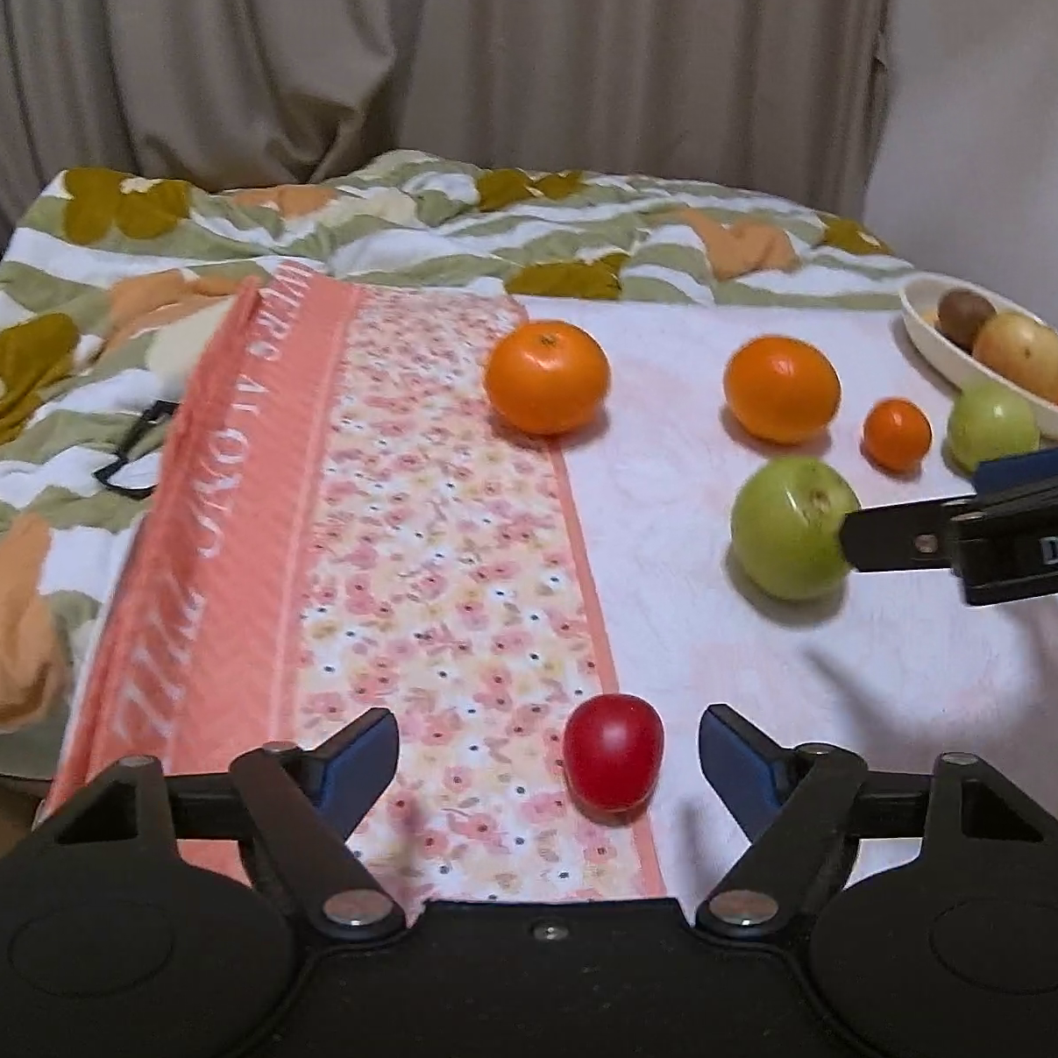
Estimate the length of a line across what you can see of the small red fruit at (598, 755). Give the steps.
Actual span ≈ 3.0 cm
Endpoints: (562, 749), (661, 767)
Span in pixels = √((661 - 562)² + (767 - 749)²) = 101 px
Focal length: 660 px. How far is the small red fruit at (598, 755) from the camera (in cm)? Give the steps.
Depth = focal length × actual span / span in pixels = 660 × 3.0 / 101 = 19.6 cm
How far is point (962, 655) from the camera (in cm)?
23.0
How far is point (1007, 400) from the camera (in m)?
0.281
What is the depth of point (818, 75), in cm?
111.2
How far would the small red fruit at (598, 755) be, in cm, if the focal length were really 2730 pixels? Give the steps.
Depth = focal length × actual span / span in pixels = 2730 × 3.0 / 101 = 81.1 cm
